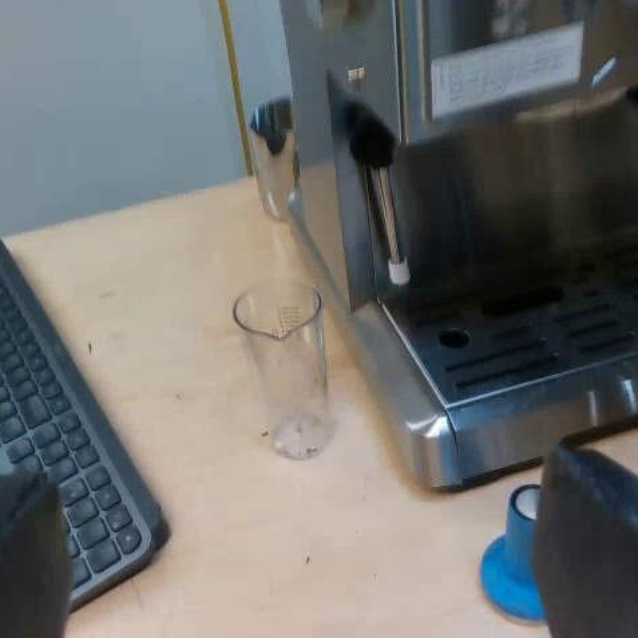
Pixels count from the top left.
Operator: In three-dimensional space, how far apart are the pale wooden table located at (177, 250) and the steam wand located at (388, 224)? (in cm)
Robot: 29.0 cm
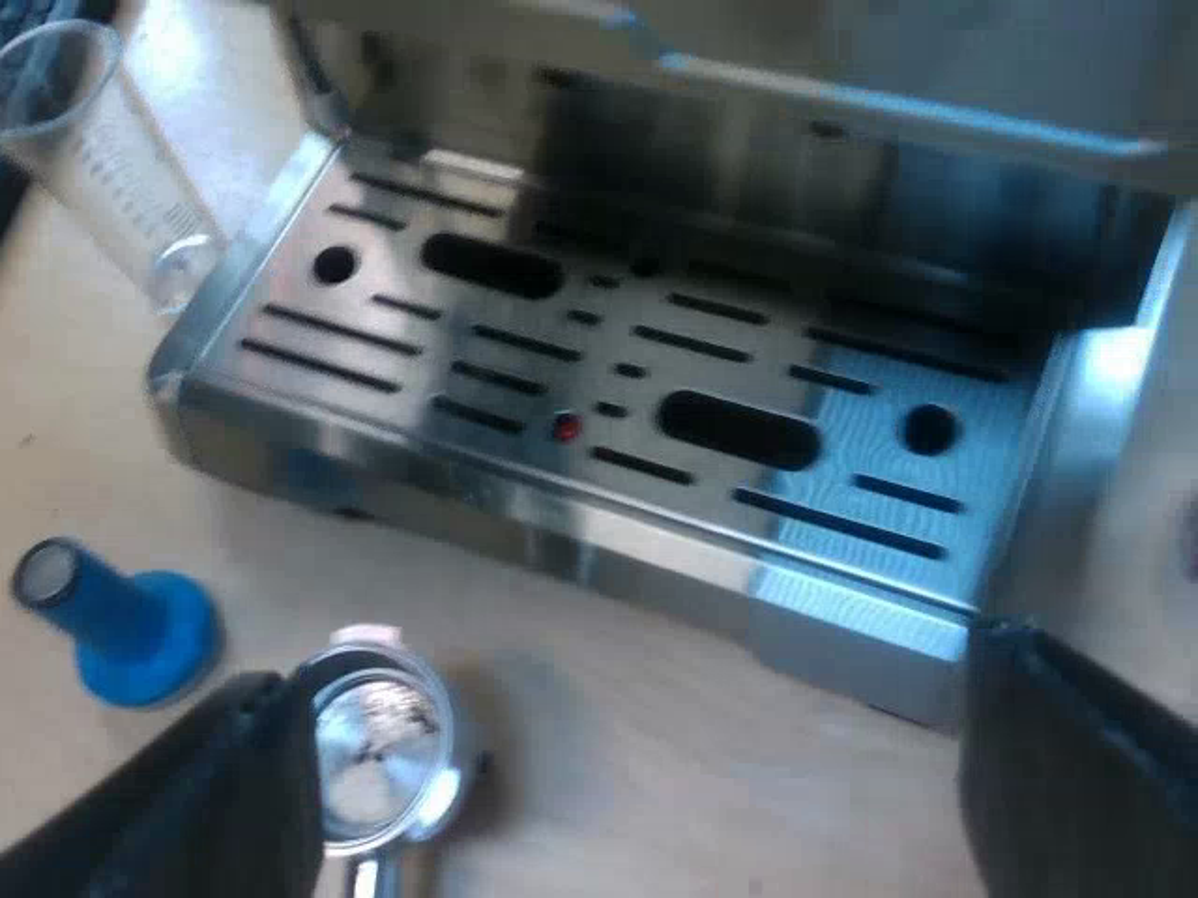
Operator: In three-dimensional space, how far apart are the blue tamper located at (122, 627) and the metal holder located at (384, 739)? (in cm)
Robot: 10.8 cm
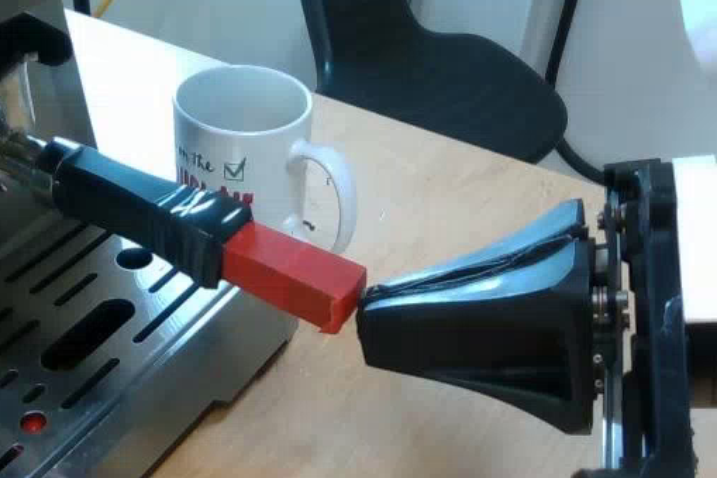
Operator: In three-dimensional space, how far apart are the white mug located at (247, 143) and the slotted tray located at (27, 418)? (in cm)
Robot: 19.7 cm
